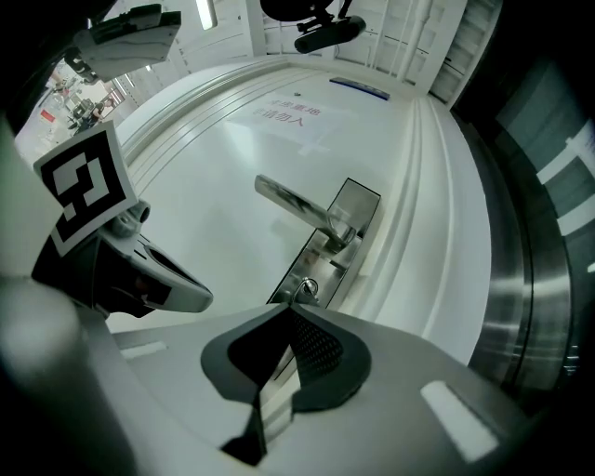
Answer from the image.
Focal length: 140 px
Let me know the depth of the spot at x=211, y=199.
23 centimeters

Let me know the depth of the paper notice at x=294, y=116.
31 centimeters

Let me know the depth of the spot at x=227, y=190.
24 centimeters

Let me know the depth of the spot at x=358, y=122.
30 centimeters

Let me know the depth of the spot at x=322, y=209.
14 centimeters

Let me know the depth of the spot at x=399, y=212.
19 centimeters

